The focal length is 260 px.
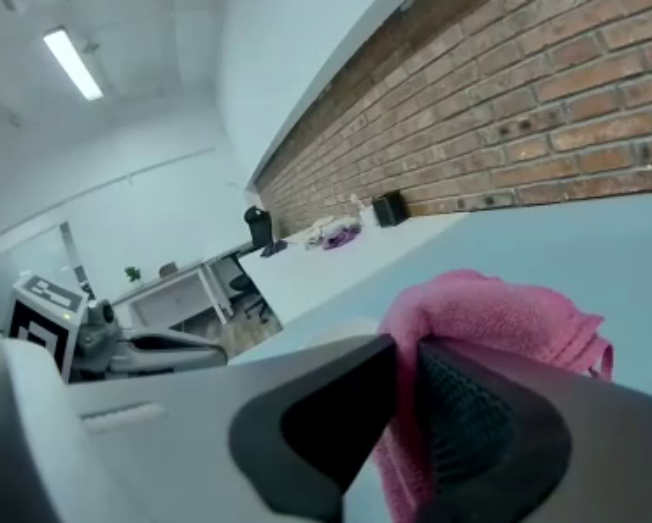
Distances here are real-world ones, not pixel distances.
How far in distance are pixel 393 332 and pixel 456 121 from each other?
0.69 m

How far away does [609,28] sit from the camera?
166 millimetres

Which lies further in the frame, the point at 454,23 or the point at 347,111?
the point at 347,111

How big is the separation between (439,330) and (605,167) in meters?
0.55

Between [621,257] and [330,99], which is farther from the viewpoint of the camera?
[330,99]

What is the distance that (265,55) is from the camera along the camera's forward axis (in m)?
1.25

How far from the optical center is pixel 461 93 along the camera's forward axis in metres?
0.52

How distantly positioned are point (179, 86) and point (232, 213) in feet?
6.77

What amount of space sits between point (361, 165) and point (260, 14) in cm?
106.4

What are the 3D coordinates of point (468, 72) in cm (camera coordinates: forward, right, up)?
(46.8, 31.8, 44.8)

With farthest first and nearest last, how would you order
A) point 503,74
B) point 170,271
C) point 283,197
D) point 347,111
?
point 170,271 > point 283,197 > point 347,111 > point 503,74

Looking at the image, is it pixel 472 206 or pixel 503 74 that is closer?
pixel 503 74

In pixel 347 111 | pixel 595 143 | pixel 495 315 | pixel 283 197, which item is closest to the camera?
pixel 495 315

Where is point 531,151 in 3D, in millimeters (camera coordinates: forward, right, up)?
(430, 441, 232)

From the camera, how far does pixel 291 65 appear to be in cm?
102.2

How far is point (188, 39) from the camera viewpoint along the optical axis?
8.104ft

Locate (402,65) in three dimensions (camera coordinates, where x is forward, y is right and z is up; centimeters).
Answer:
(64.1, 19.7, 58.3)

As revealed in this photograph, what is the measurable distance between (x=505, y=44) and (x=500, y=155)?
263mm

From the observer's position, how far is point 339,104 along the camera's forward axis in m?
1.05

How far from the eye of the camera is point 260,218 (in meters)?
3.07

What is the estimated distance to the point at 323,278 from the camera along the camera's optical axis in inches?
27.60

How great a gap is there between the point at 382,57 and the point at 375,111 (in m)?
0.20

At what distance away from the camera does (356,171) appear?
3.815 feet
